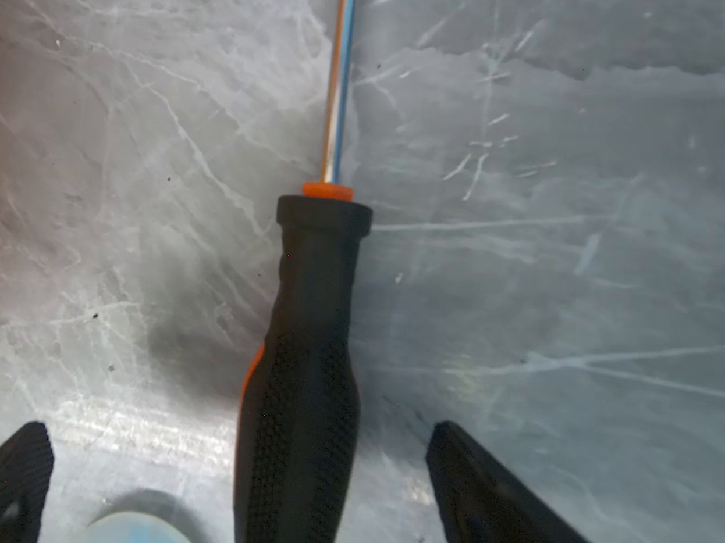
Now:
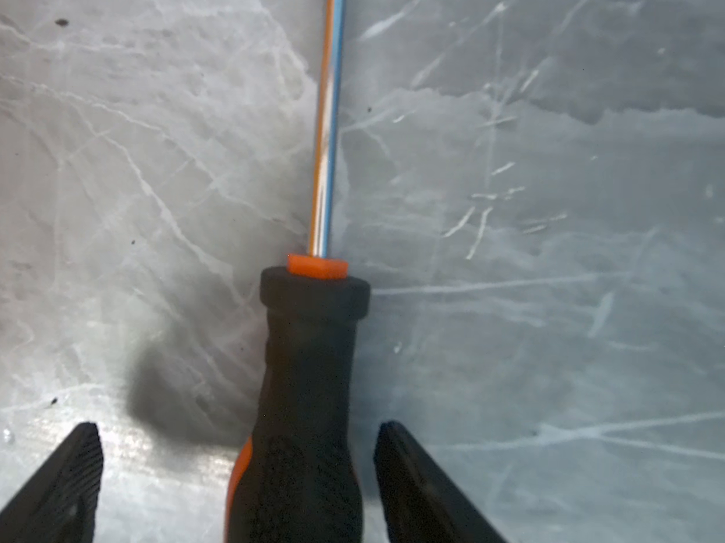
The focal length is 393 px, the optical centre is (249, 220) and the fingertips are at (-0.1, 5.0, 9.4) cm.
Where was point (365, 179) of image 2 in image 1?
[373, 127]
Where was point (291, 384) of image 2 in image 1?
[300, 289]
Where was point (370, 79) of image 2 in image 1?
[380, 40]
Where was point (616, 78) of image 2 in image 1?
[604, 39]
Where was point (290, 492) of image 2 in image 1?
[295, 375]
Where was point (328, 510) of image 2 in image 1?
[328, 393]
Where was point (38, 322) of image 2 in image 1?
[84, 247]
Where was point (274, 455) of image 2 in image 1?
[283, 346]
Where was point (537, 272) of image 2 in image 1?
[528, 213]
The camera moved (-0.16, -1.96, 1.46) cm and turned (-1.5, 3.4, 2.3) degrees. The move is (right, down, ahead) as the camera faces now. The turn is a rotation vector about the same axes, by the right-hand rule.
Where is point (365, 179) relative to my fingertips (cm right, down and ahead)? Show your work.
In image 1: (373, 127)
Lens distortion: small
Corrected for the turn = (373, 127) rotated by (1.5, -3.4, -2.3) degrees = (345, 113)
Shift in y = 113 - 179 = -66 px
Pixels from centre = 113 - 220 = -107 px
Depth = (focal length * move down - pixels from centre * move ahead) / shift = (393 * (-1.96) - (-107) * 1.46) / (-66) = (-770.28 - (-156.22)) / (-66) = -614.06 / (-66) = 9.3 cm
Right of the camera = (x - centre x) * depth / focal length = (365 - 249) * 9.3 / 393 = 2.7 cm
Down from the camera = (y - centre y) * depth / focal length = (179 - 220) * 9.3 / 393 = -1.0 cm
Offset = (right, down, depth) - fingertips = (2.7, -1.0, 9.3) - (-0.1, 5.0, 9.4) = (2.8, -6.0, -0.1) cm
If I closed now, would that point be between the fingertips? no
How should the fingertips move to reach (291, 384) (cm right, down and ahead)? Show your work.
In image 1: (300, 289)
Lens distortion: small
Corrected for the turn = (300, 289) rotated by (1.5, -3.4, -2.3) degrees = (279, 276)
Shift in y = 276 - 384 = -108 px
Pixels from centre = 276 - 220 = 56 px
Depth = (focal length * move down - pixels from centre * move ahead) / shift = (393 * (-1.96) - 56 * 1.46) / (-108) = (-770.28 - 81.76) / (-108) = -852.04 / (-108) = 7.9 cm
Right of the camera: about 0.8 cm
Down from the camera: about 3.1 cm
Offset = (right, down, depth) - fingertips = (0.8, 3.1, 7.9) - (-0.1, 5.0, 9.4) = (0.9, -1.9, -1.5) cm
If I closed now, would that point be between the fingertips? no
